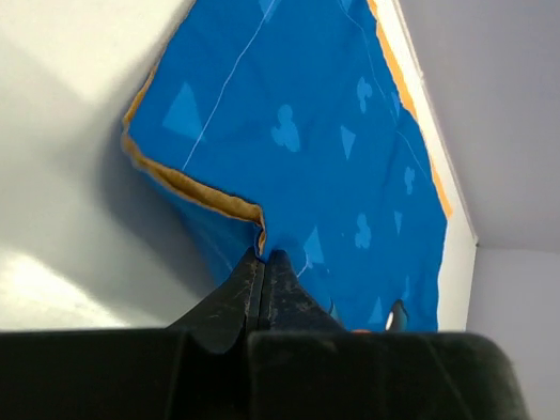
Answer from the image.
* **pixel x=373, y=351 camera distance:** 1.3 inches.
* **closest between pixel x=4, y=230 and pixel x=502, y=257:** Pixel x=4, y=230.
* **spatial distance pixel x=502, y=257 to pixel x=531, y=336:** 7.5 inches.
* **lens-to-pixel x=182, y=91 distance:** 8.6 inches.
* **depth reading for pixel x=531, y=336:** 33.8 inches.
* **closer one (pixel x=204, y=183, pixel x=42, y=92):** Pixel x=42, y=92.
